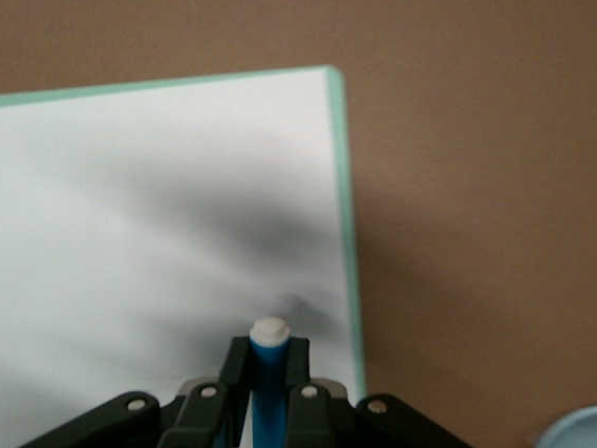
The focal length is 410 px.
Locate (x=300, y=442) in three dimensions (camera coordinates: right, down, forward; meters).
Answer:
(0.000, 0.049, 0.092)

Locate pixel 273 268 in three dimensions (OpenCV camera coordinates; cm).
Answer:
(-1.4, 2.4, 22.1)

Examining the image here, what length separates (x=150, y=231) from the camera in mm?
217

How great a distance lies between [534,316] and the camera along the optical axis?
9.02 inches

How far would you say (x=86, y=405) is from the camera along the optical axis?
0.753 feet

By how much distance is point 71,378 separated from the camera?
0.23 m

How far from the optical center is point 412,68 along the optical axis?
0.21 m

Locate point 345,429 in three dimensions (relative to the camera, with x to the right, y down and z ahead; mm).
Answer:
(13, 56, 110)

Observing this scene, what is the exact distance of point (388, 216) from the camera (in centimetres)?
22.0

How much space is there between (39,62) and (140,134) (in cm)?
6.3

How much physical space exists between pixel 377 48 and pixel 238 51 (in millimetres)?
71

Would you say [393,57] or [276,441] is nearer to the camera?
[276,441]

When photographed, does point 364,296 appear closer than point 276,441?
No

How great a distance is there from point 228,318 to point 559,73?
0.22 m

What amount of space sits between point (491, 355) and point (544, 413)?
49mm

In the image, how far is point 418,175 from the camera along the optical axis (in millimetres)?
217

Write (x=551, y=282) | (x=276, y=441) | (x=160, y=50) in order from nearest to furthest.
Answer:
(x=276, y=441)
(x=160, y=50)
(x=551, y=282)

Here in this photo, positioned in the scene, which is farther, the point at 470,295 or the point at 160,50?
the point at 470,295

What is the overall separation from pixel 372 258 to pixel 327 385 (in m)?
0.09

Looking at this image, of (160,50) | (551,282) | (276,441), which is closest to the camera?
(276,441)

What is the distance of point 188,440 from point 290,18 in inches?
7.55

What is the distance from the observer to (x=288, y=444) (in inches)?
3.61

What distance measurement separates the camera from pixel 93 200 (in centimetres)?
21.4
